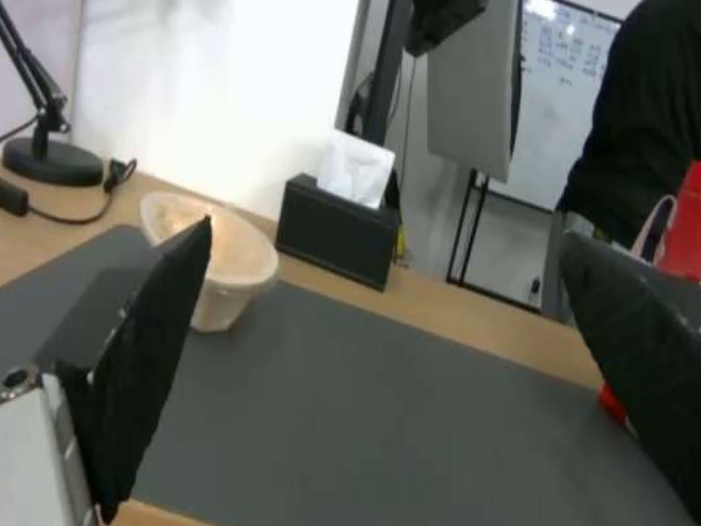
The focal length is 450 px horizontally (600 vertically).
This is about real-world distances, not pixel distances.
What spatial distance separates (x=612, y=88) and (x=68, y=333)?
5.072 ft

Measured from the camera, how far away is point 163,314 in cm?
10.1

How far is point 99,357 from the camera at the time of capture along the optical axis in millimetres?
78

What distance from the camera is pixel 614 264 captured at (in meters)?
0.104

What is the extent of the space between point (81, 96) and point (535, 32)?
8.202 feet

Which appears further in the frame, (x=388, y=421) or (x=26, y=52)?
(x=26, y=52)

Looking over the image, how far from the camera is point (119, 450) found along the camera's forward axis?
85 mm

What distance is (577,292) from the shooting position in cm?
11.8

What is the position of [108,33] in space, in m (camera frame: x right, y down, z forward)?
(-0.477, -0.338, 0.865)

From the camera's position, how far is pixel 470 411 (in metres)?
0.515

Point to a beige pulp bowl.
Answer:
(224,268)

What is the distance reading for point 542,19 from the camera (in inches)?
102.54

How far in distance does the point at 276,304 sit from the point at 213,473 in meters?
0.270

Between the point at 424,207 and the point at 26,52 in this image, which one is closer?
the point at 26,52

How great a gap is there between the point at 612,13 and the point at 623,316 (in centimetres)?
321.7

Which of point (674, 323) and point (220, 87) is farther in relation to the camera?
point (220, 87)

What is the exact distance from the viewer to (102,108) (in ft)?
2.919

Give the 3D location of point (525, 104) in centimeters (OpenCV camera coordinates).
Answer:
(105.6, -72.3, 271.5)
